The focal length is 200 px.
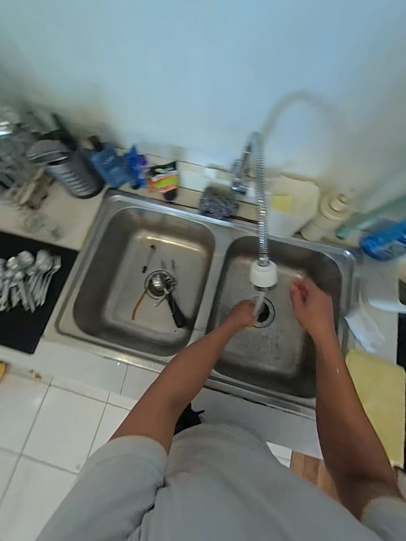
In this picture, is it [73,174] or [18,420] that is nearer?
[73,174]

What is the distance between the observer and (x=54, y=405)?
132.9 centimetres

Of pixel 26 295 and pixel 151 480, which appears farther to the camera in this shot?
pixel 26 295

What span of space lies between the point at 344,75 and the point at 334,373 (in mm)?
839

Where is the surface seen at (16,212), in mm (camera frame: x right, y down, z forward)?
(-532, -164, 566)

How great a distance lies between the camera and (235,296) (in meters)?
0.72

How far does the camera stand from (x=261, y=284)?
14.61 inches

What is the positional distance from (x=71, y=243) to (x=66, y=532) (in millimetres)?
596

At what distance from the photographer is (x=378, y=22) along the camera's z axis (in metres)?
0.50

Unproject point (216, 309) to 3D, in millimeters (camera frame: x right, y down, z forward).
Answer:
(48, 140, 708)

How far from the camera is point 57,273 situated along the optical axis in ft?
1.88

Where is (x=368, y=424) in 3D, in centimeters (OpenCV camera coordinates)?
(27.7, 25.8, 33.3)

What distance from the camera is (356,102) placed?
611 millimetres

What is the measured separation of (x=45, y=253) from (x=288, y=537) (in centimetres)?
72.6

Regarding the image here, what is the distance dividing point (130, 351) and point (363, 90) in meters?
1.01

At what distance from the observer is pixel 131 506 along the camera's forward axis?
0.19 m

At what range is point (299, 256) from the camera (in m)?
0.75

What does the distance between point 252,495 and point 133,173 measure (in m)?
0.69

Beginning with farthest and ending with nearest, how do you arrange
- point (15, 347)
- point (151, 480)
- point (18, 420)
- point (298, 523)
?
point (18, 420) > point (15, 347) > point (151, 480) > point (298, 523)

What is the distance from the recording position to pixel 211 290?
580mm

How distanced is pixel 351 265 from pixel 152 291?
65.3cm

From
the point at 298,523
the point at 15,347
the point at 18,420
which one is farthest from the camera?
the point at 18,420

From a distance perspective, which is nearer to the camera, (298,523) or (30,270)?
(298,523)
